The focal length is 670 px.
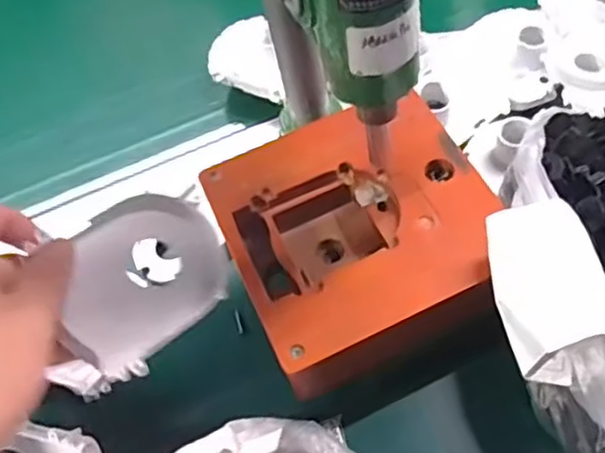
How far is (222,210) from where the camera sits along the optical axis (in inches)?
15.89

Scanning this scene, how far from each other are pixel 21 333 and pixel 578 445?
0.26m

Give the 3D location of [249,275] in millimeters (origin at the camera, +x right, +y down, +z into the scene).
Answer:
(-29, 27, 381)

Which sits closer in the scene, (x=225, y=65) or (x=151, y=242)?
(x=151, y=242)

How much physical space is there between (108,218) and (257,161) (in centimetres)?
11.5

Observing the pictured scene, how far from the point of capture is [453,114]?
19.32 inches

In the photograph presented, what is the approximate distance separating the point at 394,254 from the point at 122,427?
0.19 meters

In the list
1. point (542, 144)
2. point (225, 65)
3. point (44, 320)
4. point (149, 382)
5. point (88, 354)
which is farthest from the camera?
point (225, 65)

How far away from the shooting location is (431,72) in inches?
19.99

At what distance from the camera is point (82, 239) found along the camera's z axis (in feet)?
1.03

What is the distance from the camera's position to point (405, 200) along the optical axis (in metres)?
0.39

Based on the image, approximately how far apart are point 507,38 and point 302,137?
8.77 inches

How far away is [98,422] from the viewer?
408 mm

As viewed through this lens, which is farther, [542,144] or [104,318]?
[542,144]

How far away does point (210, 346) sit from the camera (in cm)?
43.4

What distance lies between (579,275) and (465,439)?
0.12m

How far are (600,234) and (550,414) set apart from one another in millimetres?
100

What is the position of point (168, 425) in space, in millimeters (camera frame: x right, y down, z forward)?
(-79, 119, 411)

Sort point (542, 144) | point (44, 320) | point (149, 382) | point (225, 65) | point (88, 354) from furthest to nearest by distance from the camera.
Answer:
point (225, 65), point (149, 382), point (542, 144), point (88, 354), point (44, 320)

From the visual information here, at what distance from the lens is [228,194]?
0.41 meters

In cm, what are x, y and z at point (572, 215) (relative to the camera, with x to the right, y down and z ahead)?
(13.8, -0.6, 33.5)

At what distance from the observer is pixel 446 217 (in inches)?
14.92
